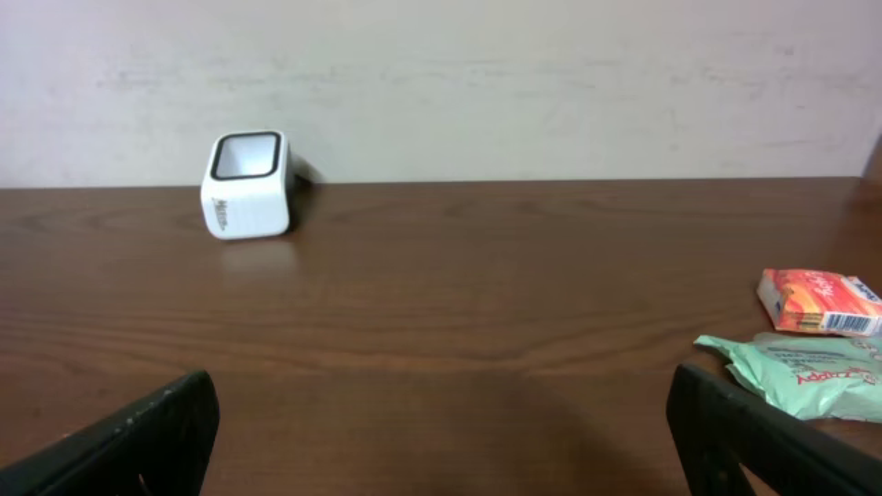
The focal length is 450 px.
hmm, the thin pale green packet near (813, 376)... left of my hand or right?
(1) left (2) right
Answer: (2)
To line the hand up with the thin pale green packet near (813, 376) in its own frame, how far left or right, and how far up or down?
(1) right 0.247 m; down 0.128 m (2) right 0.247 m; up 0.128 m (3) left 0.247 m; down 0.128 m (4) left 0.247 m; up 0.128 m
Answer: (1)
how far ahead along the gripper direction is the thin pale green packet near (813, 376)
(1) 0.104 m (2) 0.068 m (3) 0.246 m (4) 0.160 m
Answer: (4)
